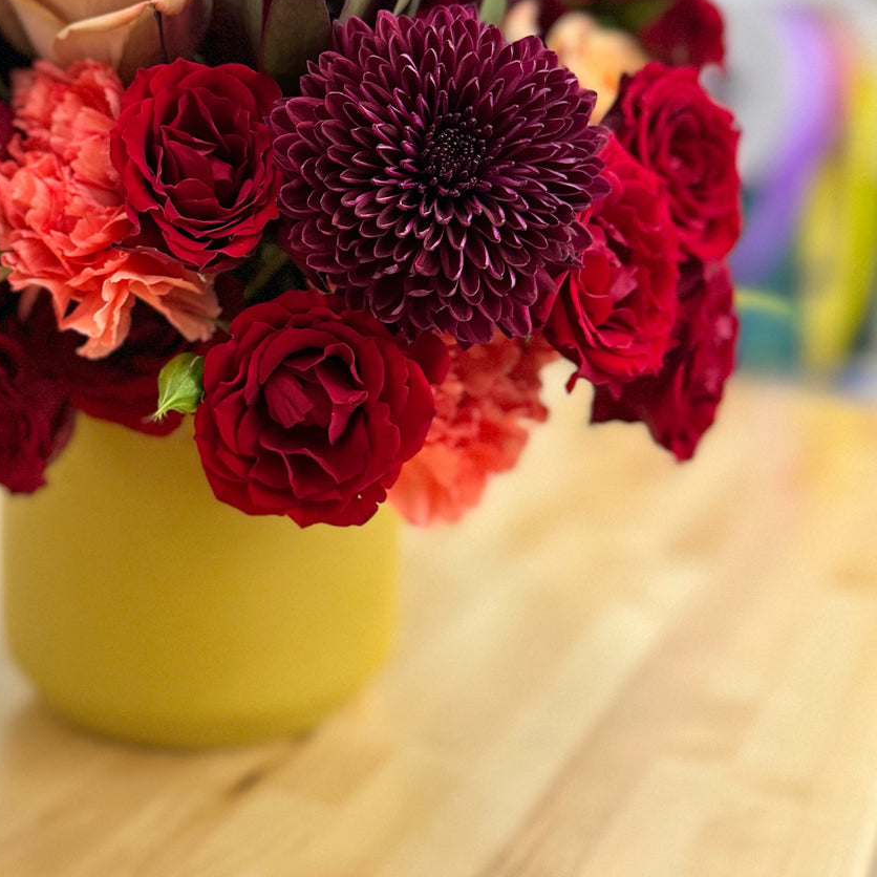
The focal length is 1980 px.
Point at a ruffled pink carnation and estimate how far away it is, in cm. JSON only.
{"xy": [82, 214], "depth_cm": 56.6}
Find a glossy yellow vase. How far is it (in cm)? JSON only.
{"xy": [187, 599], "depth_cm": 63.8}
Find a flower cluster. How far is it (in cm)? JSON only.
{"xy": [199, 128], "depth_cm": 56.1}
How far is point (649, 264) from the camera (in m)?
0.581
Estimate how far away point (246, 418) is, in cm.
53.9
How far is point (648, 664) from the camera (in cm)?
75.1
